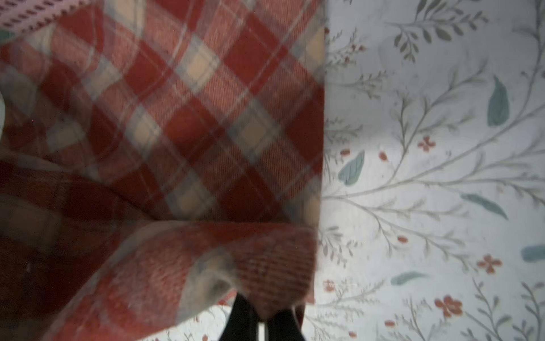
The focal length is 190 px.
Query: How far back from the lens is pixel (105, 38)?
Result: ~20.4 cm
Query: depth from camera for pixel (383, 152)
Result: ~17.4 cm
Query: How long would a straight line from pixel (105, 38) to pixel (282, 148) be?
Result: ~22.0 cm
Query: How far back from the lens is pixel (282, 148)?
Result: ~19.0 cm
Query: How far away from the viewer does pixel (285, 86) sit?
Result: ~18.3 cm
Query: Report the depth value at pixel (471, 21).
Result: ~15.0 cm
